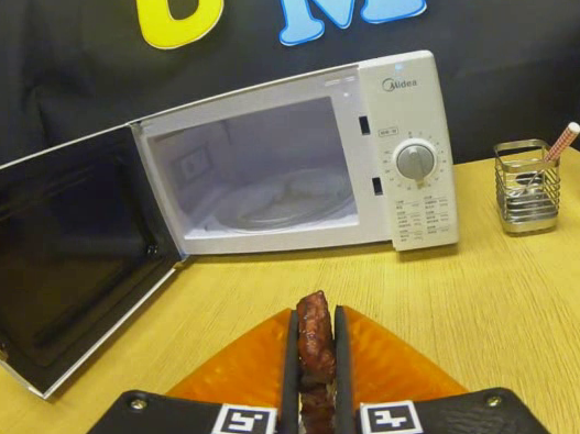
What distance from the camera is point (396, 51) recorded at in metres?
0.640

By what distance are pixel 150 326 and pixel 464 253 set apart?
1.202 ft

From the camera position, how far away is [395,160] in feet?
1.124

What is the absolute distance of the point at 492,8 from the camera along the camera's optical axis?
1.679 ft

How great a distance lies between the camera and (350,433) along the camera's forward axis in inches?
2.72

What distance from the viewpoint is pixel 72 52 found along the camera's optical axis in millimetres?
842

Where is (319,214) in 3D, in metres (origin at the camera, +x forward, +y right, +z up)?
(0.463, 0.038, 0.003)

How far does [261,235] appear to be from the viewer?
18.23 inches

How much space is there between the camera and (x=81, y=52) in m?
0.839

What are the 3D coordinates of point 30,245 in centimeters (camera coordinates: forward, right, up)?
(28.5, -25.4, -4.3)

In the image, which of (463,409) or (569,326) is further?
(569,326)

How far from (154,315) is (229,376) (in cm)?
34.5

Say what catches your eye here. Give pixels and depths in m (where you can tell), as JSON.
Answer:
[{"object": "white microwave", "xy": [412, 144], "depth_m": 0.328}, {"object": "metal wire holder", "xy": [525, 188]}]

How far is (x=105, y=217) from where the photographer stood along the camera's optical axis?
401mm

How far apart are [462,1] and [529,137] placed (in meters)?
0.351

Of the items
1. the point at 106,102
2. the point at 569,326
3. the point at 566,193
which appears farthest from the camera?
the point at 106,102

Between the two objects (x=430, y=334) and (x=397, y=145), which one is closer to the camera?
(x=430, y=334)

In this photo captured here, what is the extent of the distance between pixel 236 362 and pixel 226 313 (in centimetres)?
28.7
